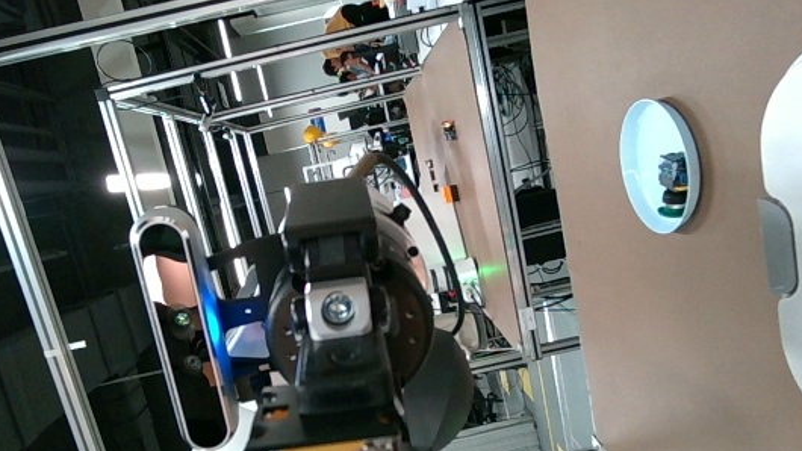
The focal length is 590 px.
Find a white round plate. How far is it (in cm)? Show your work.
Location: (654, 127)
Edges: (651, 100), (669, 232)
Size in the image = sqrt((669 - 651)^2 + (232 - 100)^2) = 133 px
Actual size: about 17.8 cm
Depth = focal length * actual size / size in the image = 590 * 17.8 / 133 = 79.0 cm
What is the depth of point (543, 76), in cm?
120.8
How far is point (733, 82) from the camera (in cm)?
61.7
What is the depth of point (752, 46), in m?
0.574
